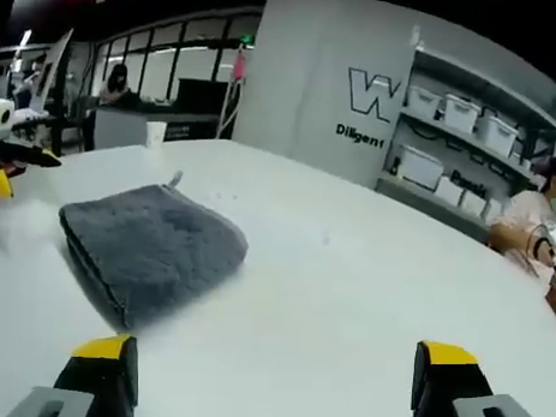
In this image, the depth of the towel located at (153,246) is roughly 0.24 m.
Pixel (318,146) appears at a camera distance of 2.69 m.
Going straight from pixel (318,48) to the towel located at (153,246) covers 2.78 m.
The camera is separated from pixel (458,258) by 0.55 m.
Pixel (61,293) sits 0.18 m from the camera.
The additional distance from the camera to pixel (217,70), beyond pixel (318,48), is 1.30 m.
The Euclidean distance from pixel (187,49) to pixel (318,146) measures 3.21 m.
Pixel (144,109) has a depth from the camera of 2.09 m.
